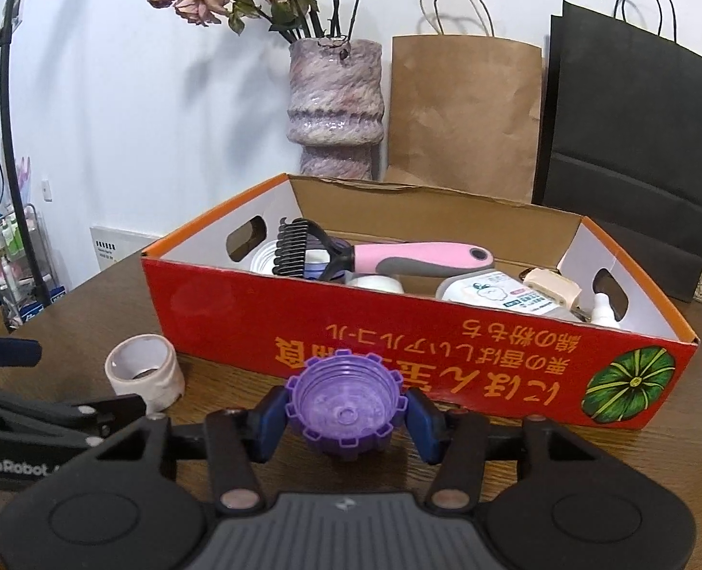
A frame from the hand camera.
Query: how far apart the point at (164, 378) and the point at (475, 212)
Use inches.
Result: 12.4 inches
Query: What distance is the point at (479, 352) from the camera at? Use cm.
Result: 15.9 centimetres
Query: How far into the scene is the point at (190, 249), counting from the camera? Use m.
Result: 0.224 metres
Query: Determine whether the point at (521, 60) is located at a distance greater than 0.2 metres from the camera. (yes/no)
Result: yes
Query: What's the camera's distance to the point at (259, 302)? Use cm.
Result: 17.5 centimetres
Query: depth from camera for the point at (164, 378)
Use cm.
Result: 17.1 centimetres
